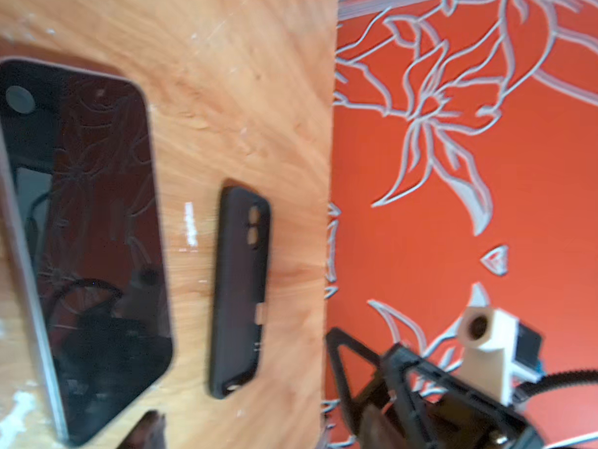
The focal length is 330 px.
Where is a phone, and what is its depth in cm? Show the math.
Location: (64, 116)
Opposite edges: (57, 64), (115, 416)
Apparent span = sqrt((115 - 57)**2 + (416 - 64)**2) = 357 px
Physical span ~ 14.5 cm
Distance = focal length * physical span / apparent span = 330 * 14.5 / 357 = 13.4 cm
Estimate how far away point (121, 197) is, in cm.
15.5
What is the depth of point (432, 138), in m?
0.57
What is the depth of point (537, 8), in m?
0.51
